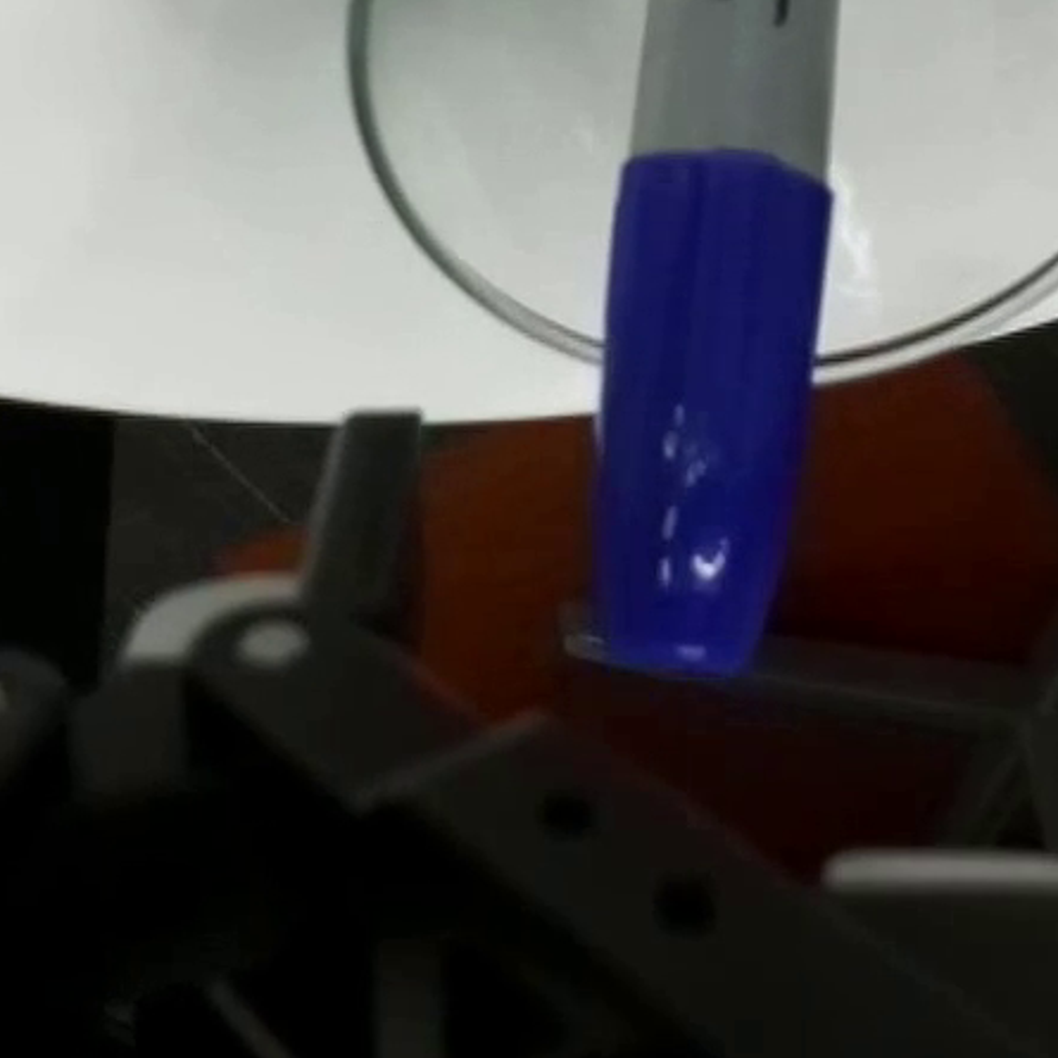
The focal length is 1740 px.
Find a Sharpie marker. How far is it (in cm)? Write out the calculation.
Position in the image: (728, 160)
Endpoints: (624, 159), (827, 182)
Size in the image = √((827 − 624)² + (182 − 159)²) = 204 px
Physical size ≈ 2.1 cm
Depth = focal length × physical size ÷ size in the image = 1740 × 2.1 ÷ 204 = 17.9 cm
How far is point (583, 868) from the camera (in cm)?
8.7
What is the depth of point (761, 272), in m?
0.174
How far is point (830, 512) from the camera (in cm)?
138.4
